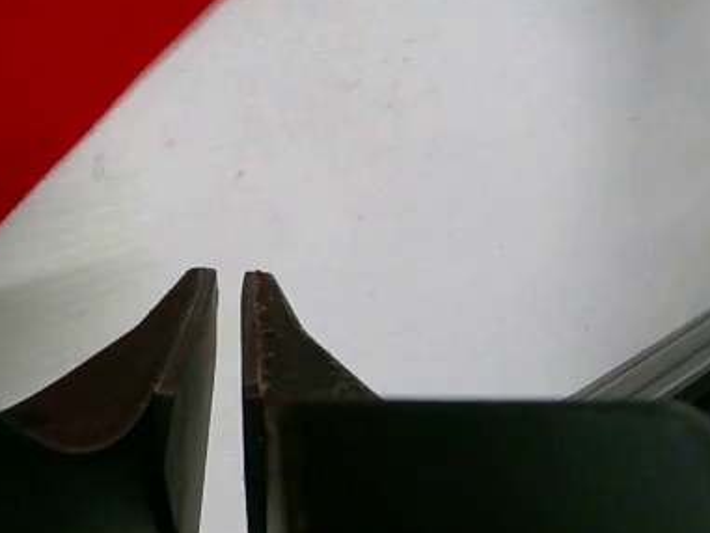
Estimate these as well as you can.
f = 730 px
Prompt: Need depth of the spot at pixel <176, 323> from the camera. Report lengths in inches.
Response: Around 4.3in.

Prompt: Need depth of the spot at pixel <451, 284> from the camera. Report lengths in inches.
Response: Around 13.7in.

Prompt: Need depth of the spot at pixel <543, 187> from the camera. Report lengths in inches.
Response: Around 14.7in.

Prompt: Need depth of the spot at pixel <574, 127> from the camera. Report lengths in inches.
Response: Around 14.8in.

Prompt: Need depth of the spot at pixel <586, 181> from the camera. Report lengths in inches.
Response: Around 15.5in.

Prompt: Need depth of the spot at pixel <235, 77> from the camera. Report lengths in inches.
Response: Around 9.5in.

